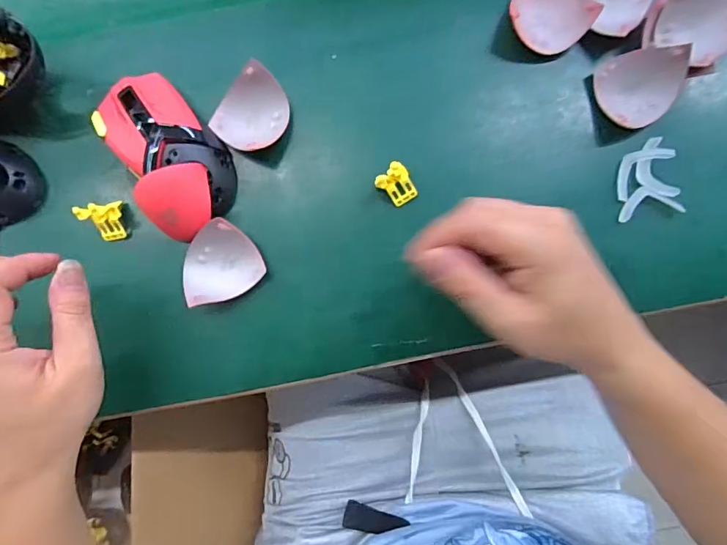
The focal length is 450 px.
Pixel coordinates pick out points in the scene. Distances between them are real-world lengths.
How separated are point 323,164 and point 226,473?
367 millimetres

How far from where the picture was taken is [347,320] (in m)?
0.34

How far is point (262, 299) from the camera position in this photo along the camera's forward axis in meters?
0.34

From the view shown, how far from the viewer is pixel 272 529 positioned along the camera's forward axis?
0.47m

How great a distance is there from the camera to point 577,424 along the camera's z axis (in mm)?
469

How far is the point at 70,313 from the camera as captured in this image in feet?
0.91

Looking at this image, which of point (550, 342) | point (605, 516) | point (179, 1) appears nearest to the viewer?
point (550, 342)

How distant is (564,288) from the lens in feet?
0.78

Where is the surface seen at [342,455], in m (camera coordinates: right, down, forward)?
(-0.021, 0.185, 0.451)

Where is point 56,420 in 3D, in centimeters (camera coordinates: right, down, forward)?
(-18.0, 8.6, 26.0)

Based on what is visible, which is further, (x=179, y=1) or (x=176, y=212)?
(x=179, y=1)

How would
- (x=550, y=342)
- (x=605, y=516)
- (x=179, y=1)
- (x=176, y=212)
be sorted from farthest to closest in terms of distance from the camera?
(x=605, y=516), (x=179, y=1), (x=176, y=212), (x=550, y=342)

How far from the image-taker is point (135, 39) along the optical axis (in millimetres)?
369

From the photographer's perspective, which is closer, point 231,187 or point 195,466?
point 231,187

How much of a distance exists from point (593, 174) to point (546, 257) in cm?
15.8

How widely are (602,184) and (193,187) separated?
0.31 m

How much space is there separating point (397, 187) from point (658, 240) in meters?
0.20

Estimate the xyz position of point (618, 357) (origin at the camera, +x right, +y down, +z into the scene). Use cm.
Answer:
(15.2, 5.1, 26.6)

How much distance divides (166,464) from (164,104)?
366 mm

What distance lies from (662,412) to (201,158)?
1.147ft

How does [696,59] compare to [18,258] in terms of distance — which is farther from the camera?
[696,59]

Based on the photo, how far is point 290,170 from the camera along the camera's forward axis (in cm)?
35.0

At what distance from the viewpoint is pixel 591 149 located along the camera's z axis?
0.35m
